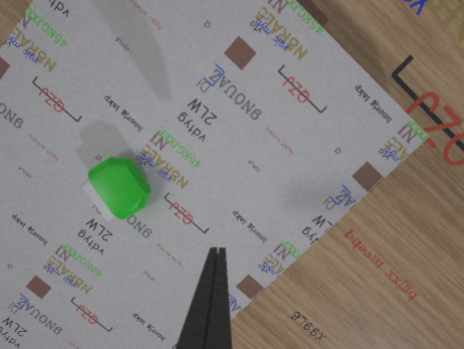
[request] left or right of the gripper, the book?
[reply] left
[request] how far do I still have to push forward to be even with the book
[reply] 1.9 inches
[request] Up or down, and how much, to bring the fingers in line with the book in the wrist camera picture?
[reply] up by 1.0 inches
[request] Give me the side offset to the plug, measured from the fingertips.
[reply] left by 1.8 inches
[request] How far left/right must the TCP travel to sit in line with point column 459, row 51?
[reply] right by 4.5 inches
[request] Work out how far left or right point column 47, row 293 is from the claw.
[reply] left by 3.8 inches
[request] Along the gripper's pointing direction, how far is the fingertip plane from the plug?
[reply] 1.3 inches
